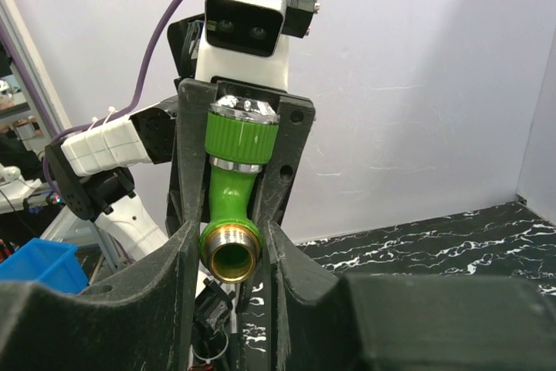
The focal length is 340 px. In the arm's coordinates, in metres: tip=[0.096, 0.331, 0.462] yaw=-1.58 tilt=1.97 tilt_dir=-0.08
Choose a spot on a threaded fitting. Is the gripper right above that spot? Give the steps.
Threaded fitting: pixel (232, 251)
Where the gripper would land: (230, 228)
Error right in the image ≈ 0.000 m
Error up in the image ≈ -0.011 m
Image right, in the arm's axes = (cos(yaw), sin(yaw)) = (cos(-1.58), sin(-1.58)) = (-0.009, -1.000)
Image up, in the arm's axes = (-sin(yaw), cos(yaw)) = (1.000, -0.009)
Move = error right × image right + error up × image up = 0.000 × (-0.009, -1.000) + (-0.011) × (1.000, -0.009) = (-0.011, 0.000) m
Target = tip + move = (0.096, 0.331) + (-0.011, 0.000) = (0.085, 0.331) m
Length of the move = √((-0.011)² + 0.000²) = 0.011 m
Lined up (within 0.02 m)? 0.011 < 0.02, so yes
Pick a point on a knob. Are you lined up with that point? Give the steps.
Knob: pixel (247, 107)
Where the gripper would land: (230, 228)
Error right in the image ≈ 0.016 m
Error up in the image ≈ 0.039 m
Image right, in the arm's axes = (cos(yaw), sin(yaw)) = (cos(-1.58), sin(-1.58)) = (-0.009, -1.000)
Image up, in the arm's axes = (-sin(yaw), cos(yaw)) = (1.000, -0.009)
Move = error right × image right + error up × image up = 0.016 × (-0.009, -1.000) + 0.039 × (1.000, -0.009) = (0.039, -0.016) m
Target = tip + move = (0.096, 0.331) + (0.039, -0.016) = (0.135, 0.315) m
Length of the move = √(0.039² + (-0.016)²) = 0.042 m
Lined up (within 0.02 m)? 0.042 ≥ 0.02, so no
